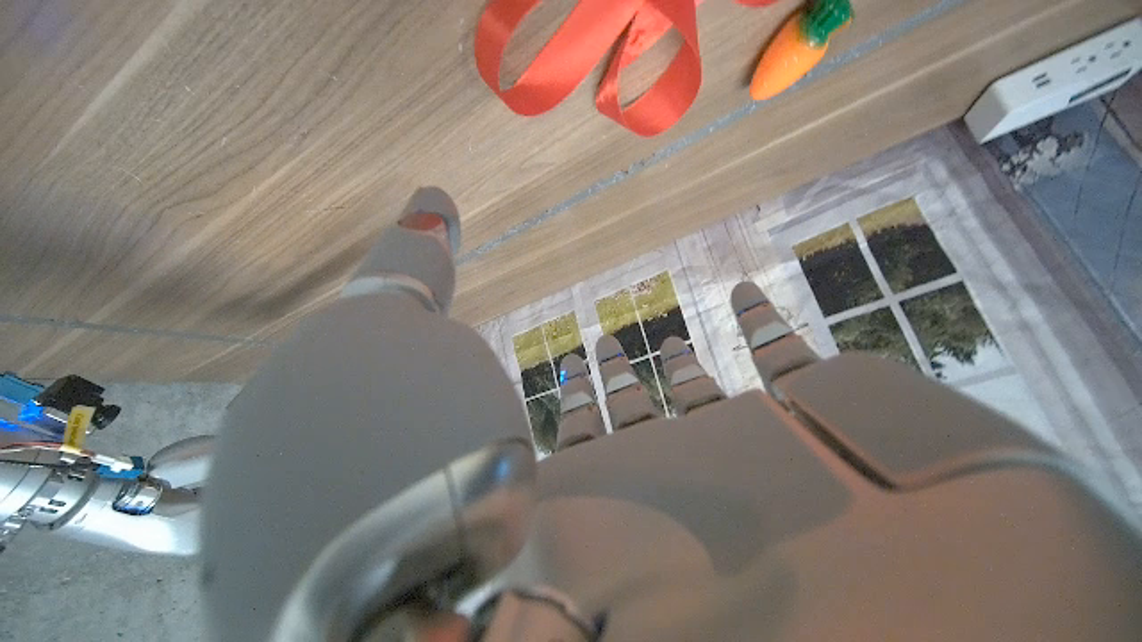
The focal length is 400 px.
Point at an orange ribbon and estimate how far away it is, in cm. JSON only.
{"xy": [655, 115], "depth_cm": 36.8}
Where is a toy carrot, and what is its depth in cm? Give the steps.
Position in the image: (794, 52)
Edges: (780, 33), (817, 63)
Size in the image = sqrt((817 - 780)^2 + (63 - 33)^2) = 48 px
True size ≈ 4.0 cm
Distance = focal length * true size / size in the image = 400 * 4.0 / 48 = 33.3 cm
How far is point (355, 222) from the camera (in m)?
0.443
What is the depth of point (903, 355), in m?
0.548
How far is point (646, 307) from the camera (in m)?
0.723
